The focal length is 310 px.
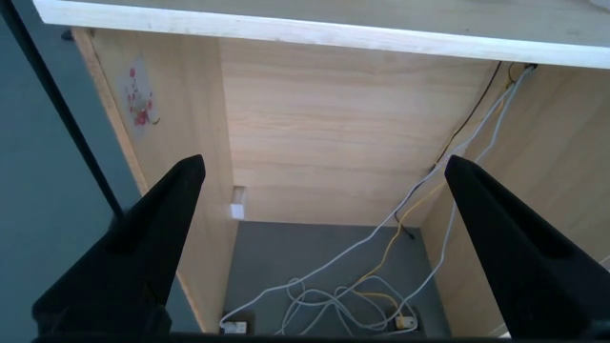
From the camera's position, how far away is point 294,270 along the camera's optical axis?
1.101m

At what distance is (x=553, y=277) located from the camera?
0.078 metres

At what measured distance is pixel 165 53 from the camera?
42.7 centimetres

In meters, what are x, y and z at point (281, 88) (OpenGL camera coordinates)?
(-0.057, 0.238, -0.789)

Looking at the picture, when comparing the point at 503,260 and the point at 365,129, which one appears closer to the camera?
the point at 503,260

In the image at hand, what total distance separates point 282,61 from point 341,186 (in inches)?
18.88

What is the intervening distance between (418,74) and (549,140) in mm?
317

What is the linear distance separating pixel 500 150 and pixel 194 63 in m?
0.760

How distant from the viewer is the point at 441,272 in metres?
1.098

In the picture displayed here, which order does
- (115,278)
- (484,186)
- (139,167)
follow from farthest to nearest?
(139,167)
(484,186)
(115,278)

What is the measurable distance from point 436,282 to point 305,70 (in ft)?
2.812

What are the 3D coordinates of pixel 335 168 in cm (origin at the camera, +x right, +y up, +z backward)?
(9.6, 4.8, -100.9)

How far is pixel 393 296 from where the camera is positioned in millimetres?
1080

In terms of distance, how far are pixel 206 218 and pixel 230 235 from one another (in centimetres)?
32.6

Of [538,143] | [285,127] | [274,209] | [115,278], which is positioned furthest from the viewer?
[274,209]

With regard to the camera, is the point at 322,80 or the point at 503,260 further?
the point at 322,80

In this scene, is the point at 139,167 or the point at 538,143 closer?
the point at 139,167

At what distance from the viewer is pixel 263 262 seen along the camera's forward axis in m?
1.109

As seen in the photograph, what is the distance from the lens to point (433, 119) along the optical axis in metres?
0.878

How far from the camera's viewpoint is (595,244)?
1.971ft

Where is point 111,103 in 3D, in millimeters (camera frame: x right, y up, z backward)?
(-195, 82, -319)

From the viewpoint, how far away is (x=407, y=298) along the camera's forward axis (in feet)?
3.516

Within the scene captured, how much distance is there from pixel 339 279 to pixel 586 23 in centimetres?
94.0
